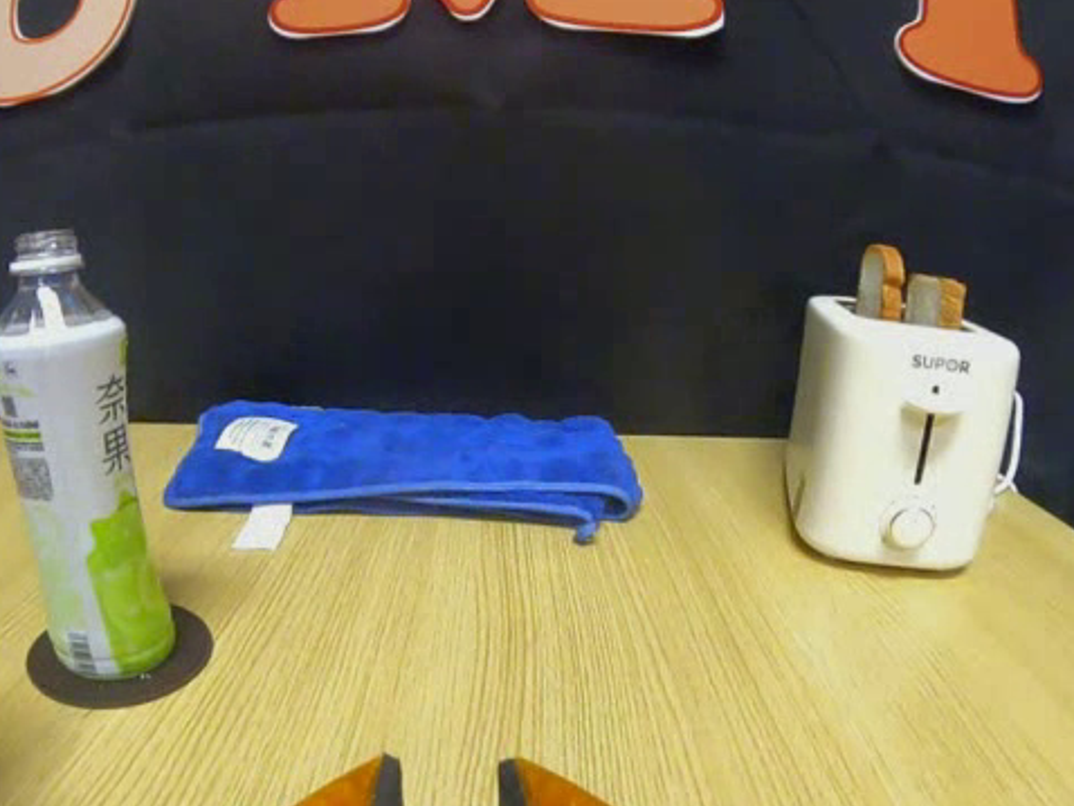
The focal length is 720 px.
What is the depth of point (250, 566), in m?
0.439
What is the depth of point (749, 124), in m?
0.517
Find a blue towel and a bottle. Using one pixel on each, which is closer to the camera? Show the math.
Blue towel: at (407, 463), depth ≈ 54.8 cm
Bottle: at (59, 335), depth ≈ 26.2 cm
Compare the depths: 26.2 < 54.8
Closer to the camera: bottle
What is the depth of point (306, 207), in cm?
60.6
